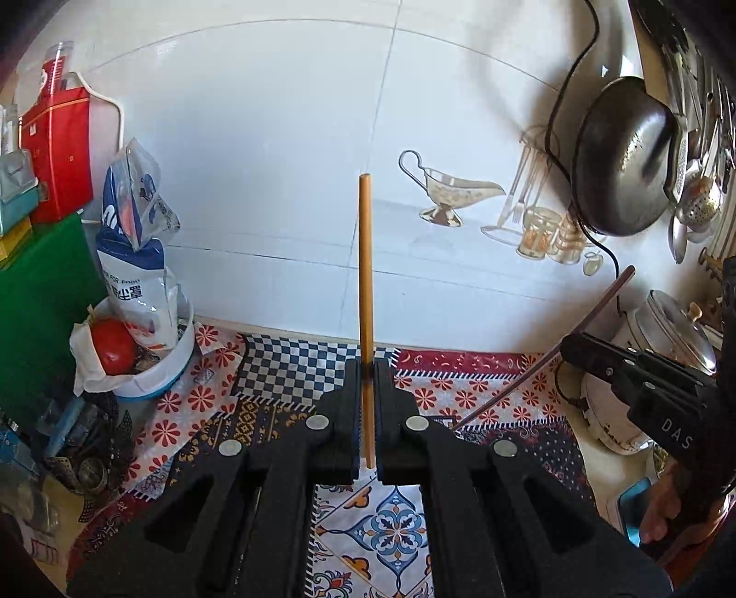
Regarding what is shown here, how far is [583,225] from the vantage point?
0.307 metres

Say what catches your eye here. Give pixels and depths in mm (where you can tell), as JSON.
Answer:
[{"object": "orange chopstick", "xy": [366, 258]}, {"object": "tiled wall", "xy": [276, 161], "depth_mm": 278}]

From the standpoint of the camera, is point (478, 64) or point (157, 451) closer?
point (478, 64)

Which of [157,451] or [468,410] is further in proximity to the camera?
[468,410]

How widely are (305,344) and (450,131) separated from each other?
0.357 metres

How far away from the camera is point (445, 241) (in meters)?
0.342

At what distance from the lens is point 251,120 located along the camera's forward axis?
0.246 m

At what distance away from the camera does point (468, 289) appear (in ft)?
1.272

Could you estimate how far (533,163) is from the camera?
27.4 cm

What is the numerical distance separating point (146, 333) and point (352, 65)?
1.223 ft

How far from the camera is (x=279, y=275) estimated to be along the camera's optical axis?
36.9 centimetres

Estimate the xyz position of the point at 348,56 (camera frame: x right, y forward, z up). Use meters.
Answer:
(-0.020, 0.209, 0.242)

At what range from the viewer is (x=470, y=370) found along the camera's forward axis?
464 millimetres

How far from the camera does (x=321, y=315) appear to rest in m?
0.413

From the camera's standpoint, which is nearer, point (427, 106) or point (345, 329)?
point (427, 106)

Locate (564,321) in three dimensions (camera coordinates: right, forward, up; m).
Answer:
(0.362, 0.432, -0.047)

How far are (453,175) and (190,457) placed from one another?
47.8 centimetres

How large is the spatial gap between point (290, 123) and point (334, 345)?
12.33 inches
